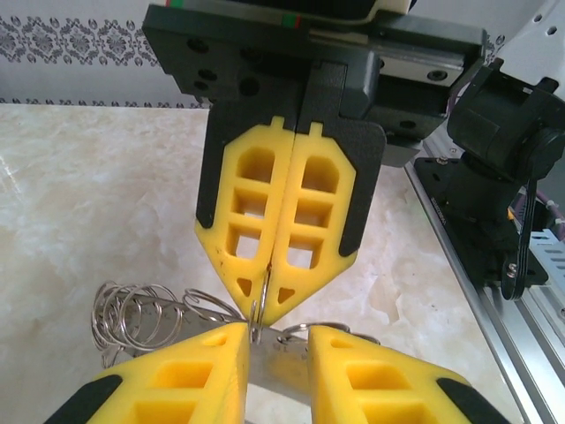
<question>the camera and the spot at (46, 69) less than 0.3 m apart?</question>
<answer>No</answer>
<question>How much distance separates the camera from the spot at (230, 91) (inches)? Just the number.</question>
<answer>4.9</answer>
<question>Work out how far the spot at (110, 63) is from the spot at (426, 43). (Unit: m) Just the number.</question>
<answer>0.619</answer>
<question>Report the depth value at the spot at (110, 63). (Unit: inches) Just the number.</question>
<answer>23.0</answer>
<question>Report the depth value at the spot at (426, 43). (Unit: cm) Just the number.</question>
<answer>10.0</answer>
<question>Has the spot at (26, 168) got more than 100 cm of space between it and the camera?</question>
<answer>No</answer>
